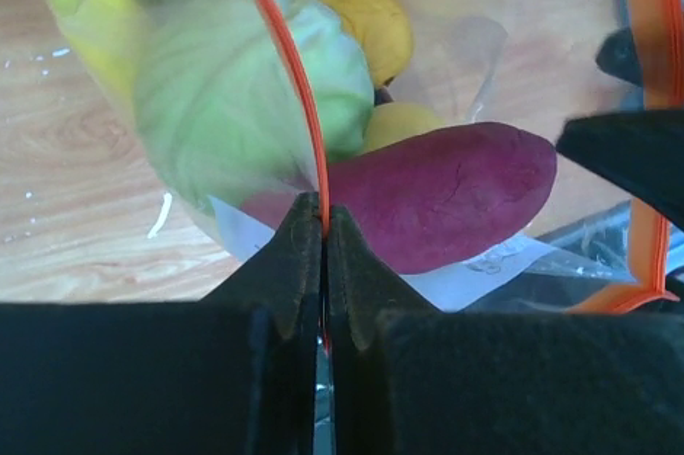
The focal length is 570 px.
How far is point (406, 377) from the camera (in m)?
0.032
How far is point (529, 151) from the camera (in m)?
0.194
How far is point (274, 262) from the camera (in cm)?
10.0
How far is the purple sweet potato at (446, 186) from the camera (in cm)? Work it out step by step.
Actual size ≈ 4.5 cm
Endpoints: (429, 132), (470, 256)
Size in the image = √((470 − 429)² + (256 − 132)²) = 131 px
Depth = focal length × actual size ÷ size in the image = 570 × 4.5 ÷ 131 = 19.6 cm
